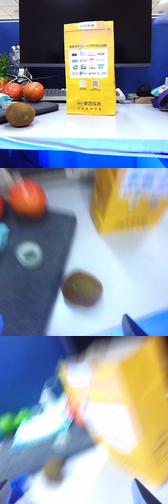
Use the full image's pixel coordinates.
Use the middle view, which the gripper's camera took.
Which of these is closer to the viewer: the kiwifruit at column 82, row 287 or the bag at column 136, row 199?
The kiwifruit
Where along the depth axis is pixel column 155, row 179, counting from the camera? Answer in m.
0.267 m
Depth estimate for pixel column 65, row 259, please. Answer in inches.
12.7 in
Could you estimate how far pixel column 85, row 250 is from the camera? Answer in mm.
351 mm
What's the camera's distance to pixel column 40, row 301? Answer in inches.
10.3 in
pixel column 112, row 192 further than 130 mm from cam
Yes
